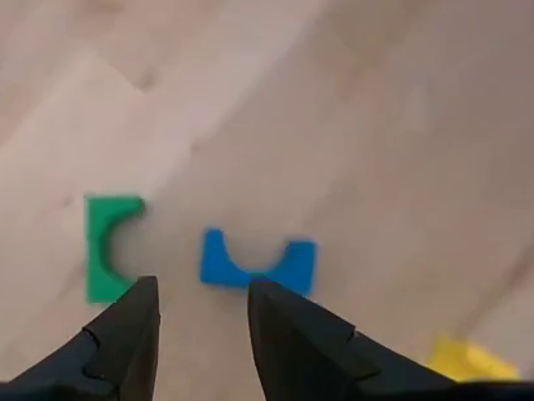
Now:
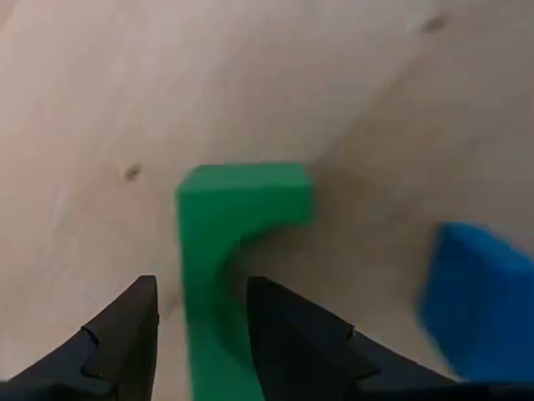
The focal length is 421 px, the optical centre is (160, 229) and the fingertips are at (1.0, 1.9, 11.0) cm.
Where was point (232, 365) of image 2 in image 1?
[105, 277]
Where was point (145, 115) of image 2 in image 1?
[87, 175]
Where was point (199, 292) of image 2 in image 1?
[93, 251]
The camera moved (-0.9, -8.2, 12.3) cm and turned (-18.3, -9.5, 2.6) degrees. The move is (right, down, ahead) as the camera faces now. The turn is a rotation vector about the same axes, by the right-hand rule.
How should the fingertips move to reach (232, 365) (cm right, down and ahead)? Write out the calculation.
Same point in image 1: (105, 277)
Lens distortion: small
With the camera's turn undone = (105, 277) rotated by (18.3, 9.5, -2.6) degrees = (175, 142)
Shift in y = 142 - 365 = -223 px
Pixels from centre = 142 - 229 = -87 px
Depth = (focal length · move down - pixels from centre · move ahead) / shift = (421 · (-8.2) - (-87) · 12.3) / (-223) = (-3452.2 - (-1070.1)) / (-223) = -2382.1 / (-223) = 10.7 cm
Right of the camera = (x - centre x) · depth / focal length = (232 - 160) · 10.7 / 421 = 1.8 cm
Down from the camera = (y - centre y) · depth / focal length = (365 - 229) · 10.7 / 421 = 3.5 cm
Offset = (right, down, depth) - fingertips = (1.8, 3.5, 10.7) - (1.0, 1.9, 11.0) = (0.8, 1.6, -0.3) cm
Between the fingers? maybe
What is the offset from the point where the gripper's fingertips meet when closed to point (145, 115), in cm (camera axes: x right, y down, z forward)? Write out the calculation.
Same point in image 1: (87, 175)
Lens distortion: small
With the camera's turn undone = (87, 175) rotated by (18.3, 9.5, -2.6) degrees = (149, 31)
Shift in y = 31 - 115 = -84 px
Pixels from centre = 31 - 229 = -198 px
Depth = (focal length · move down - pixels from centre · move ahead) / shift = (421 · (-8.2) - (-198) · 12.3) / (-84) = (-3452.2 - (-2435.4)) / (-84) = -1016.8 / (-84) = 12.1 cm
Right of the camera = (x - centre x) · depth / focal length = (145 - 160) · 12.1 / 421 = -0.4 cm
Down from the camera = (y - centre y) · depth / focal length = (115 - 229) · 12.1 / 421 = -3.3 cm
Offset = (right, down, depth) - fingertips = (-0.4, -3.3, 12.1) - (1.0, 1.9, 11.0) = (-1.4, -5.2, 1.1) cm
Between the fingers? no
